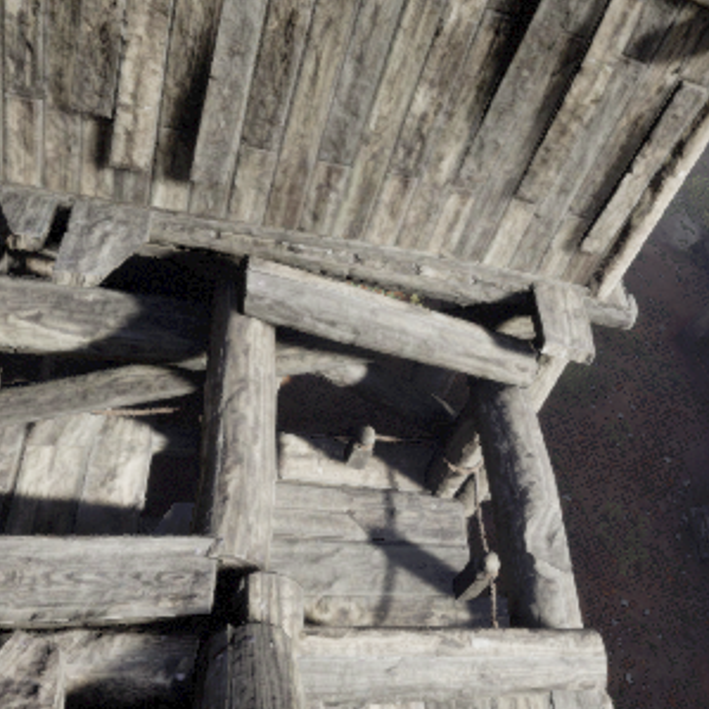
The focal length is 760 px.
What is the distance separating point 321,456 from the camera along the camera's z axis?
8.08 metres

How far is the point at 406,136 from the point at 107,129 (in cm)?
183

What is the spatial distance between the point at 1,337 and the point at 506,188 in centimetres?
359

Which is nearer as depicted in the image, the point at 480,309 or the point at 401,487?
the point at 480,309

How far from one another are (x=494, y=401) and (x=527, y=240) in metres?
1.42

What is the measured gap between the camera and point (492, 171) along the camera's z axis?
522 centimetres

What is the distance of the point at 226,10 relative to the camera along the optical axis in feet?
13.9

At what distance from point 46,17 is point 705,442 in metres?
11.6

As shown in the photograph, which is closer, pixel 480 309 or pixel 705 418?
pixel 480 309

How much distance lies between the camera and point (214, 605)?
4.35 metres

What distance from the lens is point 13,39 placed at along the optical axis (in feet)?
14.5

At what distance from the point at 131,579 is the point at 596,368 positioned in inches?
395

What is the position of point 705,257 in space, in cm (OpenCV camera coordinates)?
(766, -210, 1537)

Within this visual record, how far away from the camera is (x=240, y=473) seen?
4.51 m

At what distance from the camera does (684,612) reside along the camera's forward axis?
1041cm

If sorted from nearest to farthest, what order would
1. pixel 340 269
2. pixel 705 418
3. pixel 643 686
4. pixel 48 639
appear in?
pixel 48 639 → pixel 340 269 → pixel 643 686 → pixel 705 418

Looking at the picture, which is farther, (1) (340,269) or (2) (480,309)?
(2) (480,309)

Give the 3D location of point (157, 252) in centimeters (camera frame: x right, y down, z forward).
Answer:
(-132, -75, 560)

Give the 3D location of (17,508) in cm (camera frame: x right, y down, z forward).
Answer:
(-268, 120, 716)

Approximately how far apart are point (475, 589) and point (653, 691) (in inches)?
151

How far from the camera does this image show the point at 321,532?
777cm

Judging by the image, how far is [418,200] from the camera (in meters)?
5.39

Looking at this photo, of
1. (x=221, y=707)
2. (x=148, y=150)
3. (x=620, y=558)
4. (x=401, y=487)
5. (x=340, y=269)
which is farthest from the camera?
(x=620, y=558)
